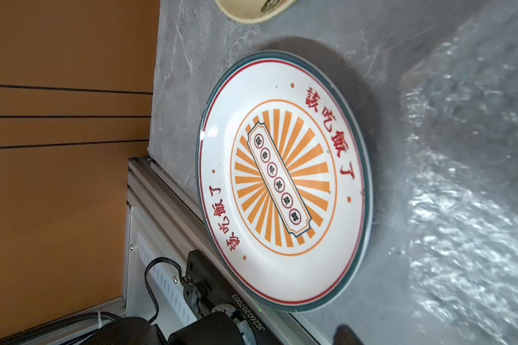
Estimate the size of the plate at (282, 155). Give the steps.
True size: about 17.3 cm
Edges: (278, 52), (290, 310)
Apparent size = sqrt((290 - 278)^2 + (310 - 52)^2) = 258 px
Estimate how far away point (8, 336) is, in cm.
47.8
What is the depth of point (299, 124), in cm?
21.3
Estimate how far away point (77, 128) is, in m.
0.425
